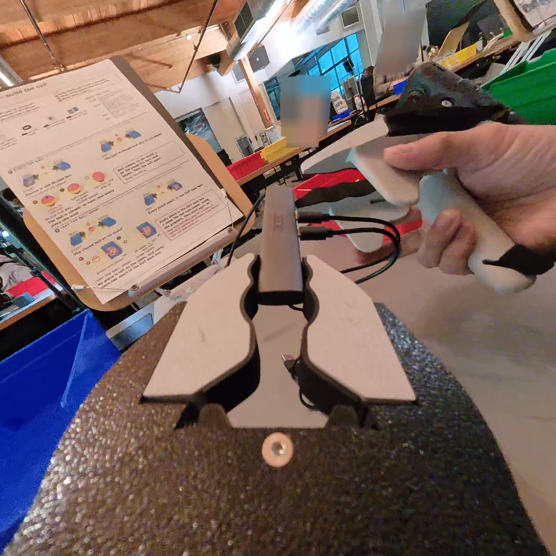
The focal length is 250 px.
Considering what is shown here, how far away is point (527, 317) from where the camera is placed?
0.690 feet

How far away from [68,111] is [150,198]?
8.89 inches

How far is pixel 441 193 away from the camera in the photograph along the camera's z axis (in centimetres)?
17.8

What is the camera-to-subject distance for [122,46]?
4.152 metres

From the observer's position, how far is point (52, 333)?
0.414 meters

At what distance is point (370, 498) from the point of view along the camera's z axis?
43 millimetres

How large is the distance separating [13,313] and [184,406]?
1.907m

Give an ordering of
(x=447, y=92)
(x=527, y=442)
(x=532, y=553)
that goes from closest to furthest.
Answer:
(x=532, y=553), (x=527, y=442), (x=447, y=92)

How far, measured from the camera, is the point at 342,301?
0.093 m

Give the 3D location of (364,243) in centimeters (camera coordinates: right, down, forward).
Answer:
(6.8, -2.7, 19.7)

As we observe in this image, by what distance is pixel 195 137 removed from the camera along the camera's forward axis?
0.507 metres

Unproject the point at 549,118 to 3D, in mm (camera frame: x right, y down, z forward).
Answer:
(515, -302, 469)

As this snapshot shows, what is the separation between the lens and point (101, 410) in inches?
2.33

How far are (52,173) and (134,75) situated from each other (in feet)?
0.886

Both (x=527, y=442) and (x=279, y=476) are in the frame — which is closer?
(x=279, y=476)

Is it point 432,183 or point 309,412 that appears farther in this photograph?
point 309,412

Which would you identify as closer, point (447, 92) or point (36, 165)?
point (447, 92)

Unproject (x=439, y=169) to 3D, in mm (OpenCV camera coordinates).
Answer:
(103, -68, 158)

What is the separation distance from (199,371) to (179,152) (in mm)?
530

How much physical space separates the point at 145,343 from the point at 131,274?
39.7 centimetres

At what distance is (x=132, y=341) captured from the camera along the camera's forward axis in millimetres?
501

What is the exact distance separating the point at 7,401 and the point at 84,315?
0.164 meters

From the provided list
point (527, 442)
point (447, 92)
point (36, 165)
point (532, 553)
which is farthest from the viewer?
point (36, 165)
